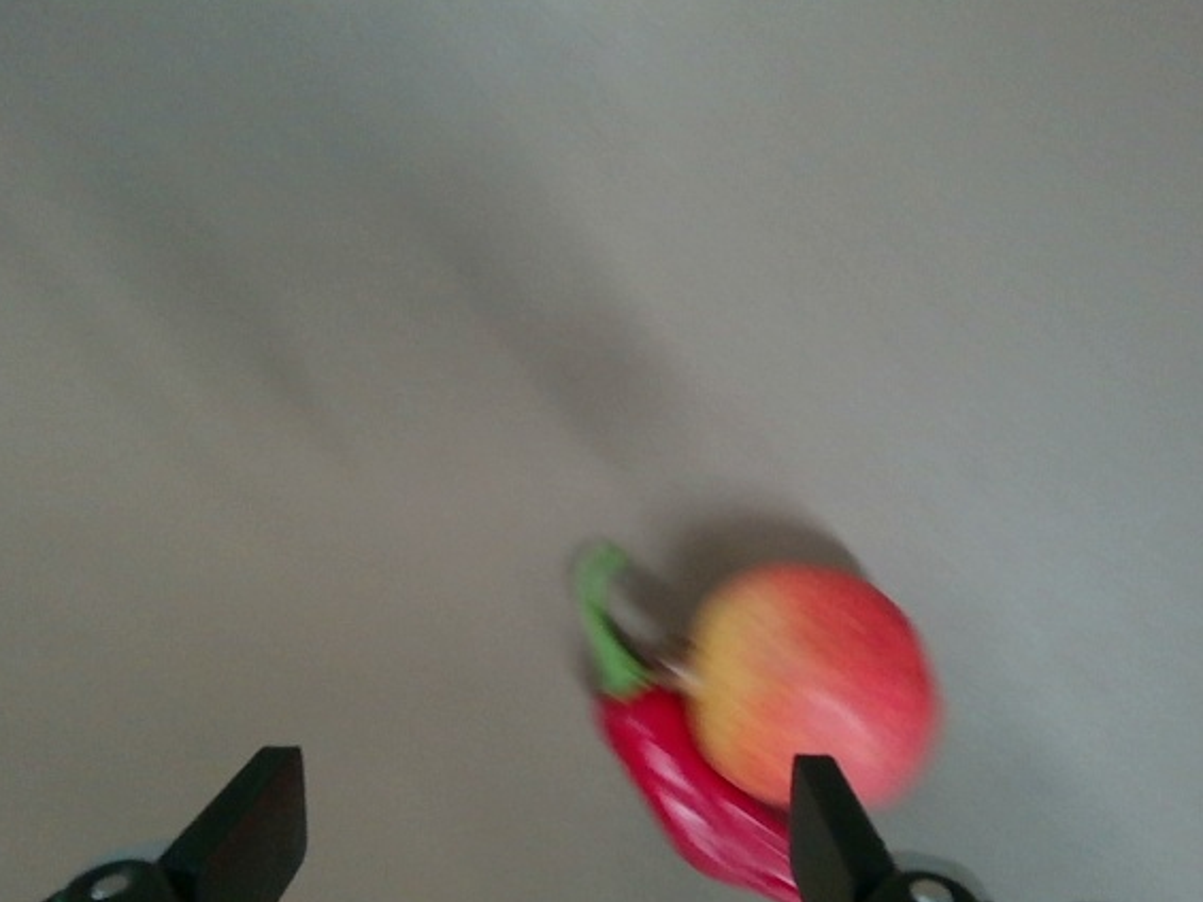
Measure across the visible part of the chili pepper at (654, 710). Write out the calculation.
Real span ≈ 13.2 cm
Opposite edges: (575, 581), (771, 898)
Apparent span = sqrt((771 - 575)^2 + (898 - 581)^2) = 373 px
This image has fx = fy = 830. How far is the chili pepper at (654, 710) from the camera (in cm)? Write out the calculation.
Distance = focal length * real span / apparent span = 830 * 13.2 / 373 = 29.4 cm
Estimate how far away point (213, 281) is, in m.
0.299
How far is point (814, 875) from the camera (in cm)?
13.3
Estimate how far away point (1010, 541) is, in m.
0.283
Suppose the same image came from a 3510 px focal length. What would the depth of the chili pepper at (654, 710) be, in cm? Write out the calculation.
Distance = focal length * real span / apparent span = 3510 * 13.2 / 373 = 124.2 cm
